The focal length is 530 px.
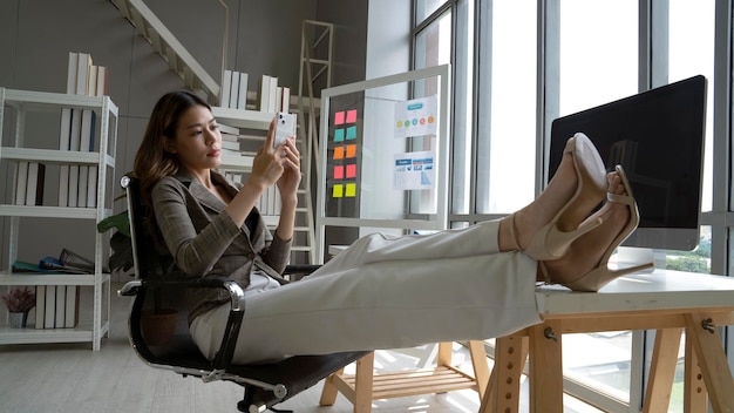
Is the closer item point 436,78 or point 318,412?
point 318,412

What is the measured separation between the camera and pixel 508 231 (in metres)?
0.92

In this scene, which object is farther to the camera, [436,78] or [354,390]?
[436,78]

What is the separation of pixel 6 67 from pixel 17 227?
11.0 feet

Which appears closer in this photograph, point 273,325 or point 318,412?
point 273,325

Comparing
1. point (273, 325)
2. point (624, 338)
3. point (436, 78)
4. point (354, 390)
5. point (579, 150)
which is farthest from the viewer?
point (436, 78)

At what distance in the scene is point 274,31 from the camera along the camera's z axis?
6195 millimetres

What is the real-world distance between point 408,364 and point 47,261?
2.17 m

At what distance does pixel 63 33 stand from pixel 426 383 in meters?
5.56

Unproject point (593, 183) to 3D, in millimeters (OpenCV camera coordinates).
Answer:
(360, -36, 838)

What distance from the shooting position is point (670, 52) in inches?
80.7

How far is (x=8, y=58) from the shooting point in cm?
551

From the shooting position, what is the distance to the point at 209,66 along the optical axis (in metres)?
5.91

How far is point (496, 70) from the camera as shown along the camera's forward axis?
330 cm

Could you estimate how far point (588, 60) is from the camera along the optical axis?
8.36ft

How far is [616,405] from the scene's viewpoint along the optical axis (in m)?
2.20

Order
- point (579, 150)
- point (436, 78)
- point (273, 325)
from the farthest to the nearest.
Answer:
point (436, 78), point (273, 325), point (579, 150)

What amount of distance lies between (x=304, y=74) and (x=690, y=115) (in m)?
5.36

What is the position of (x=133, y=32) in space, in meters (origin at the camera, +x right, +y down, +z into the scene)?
(-2.56, -1.90, 5.77)

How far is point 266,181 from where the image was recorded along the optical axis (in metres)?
1.39

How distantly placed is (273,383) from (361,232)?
2858 millimetres

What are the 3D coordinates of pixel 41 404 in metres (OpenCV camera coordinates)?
(-1.29, 0.79, 2.10)

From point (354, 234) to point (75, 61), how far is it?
2.34 meters
